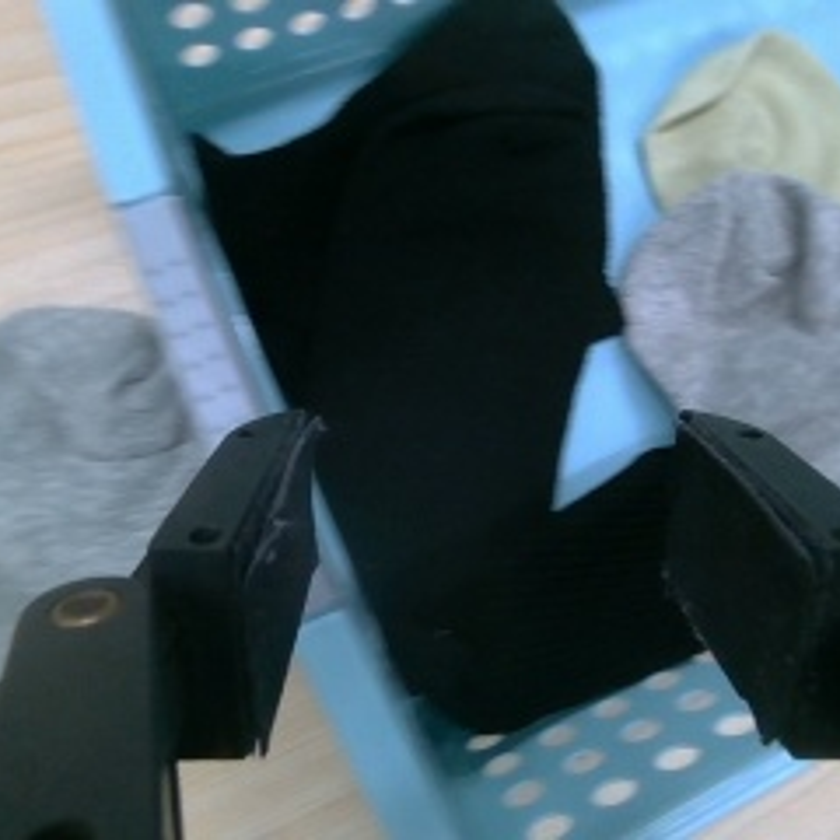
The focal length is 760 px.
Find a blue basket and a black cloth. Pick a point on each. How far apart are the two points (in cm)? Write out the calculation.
Blue basket: at (236, 71), depth ≈ 20.6 cm
Black cloth: at (411, 225), depth ≈ 20.7 cm
Gap in the image plane ≈ 6.3 cm
Depth gap = 20.7 - 20.6 = 0.1 cm
Total distance = √(gap in the image plane² + depth gap²) = √(6.3² + 0.1²) = 6.3 cm
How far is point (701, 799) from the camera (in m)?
0.14
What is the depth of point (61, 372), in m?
0.20
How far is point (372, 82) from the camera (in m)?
0.21
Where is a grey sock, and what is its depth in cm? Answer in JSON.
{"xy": [820, 327], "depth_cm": 20.7}
